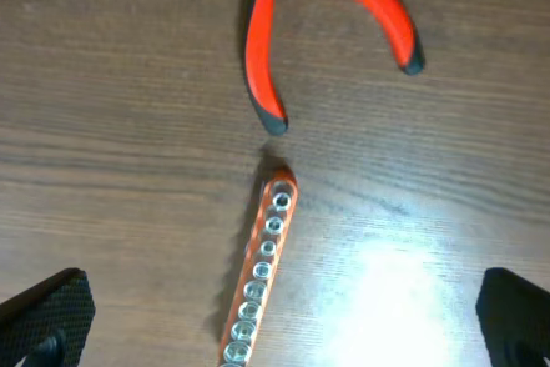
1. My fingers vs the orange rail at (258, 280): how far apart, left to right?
Left by 0.4 in.
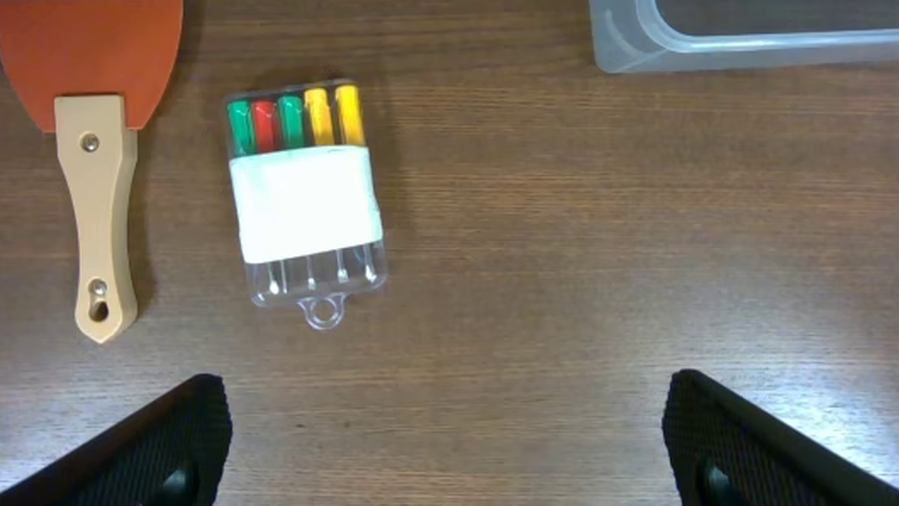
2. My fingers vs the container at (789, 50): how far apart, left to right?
Right by 5.8 in.
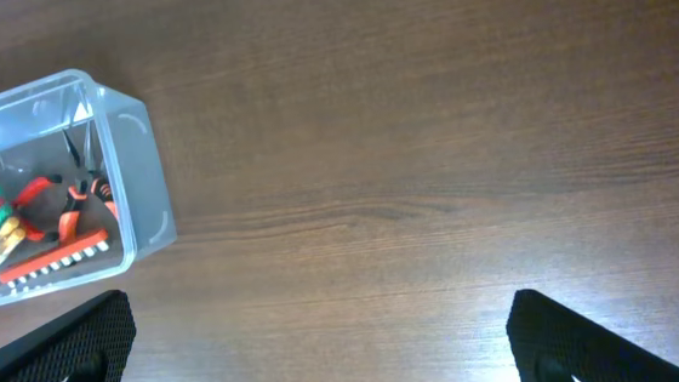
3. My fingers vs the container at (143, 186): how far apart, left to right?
Left by 6.6 in.
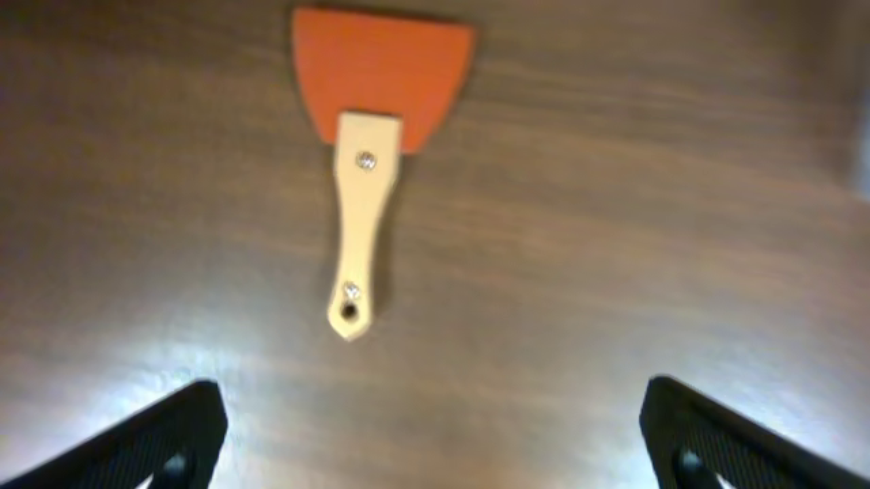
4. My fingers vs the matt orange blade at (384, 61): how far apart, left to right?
Left by 1.1 in.
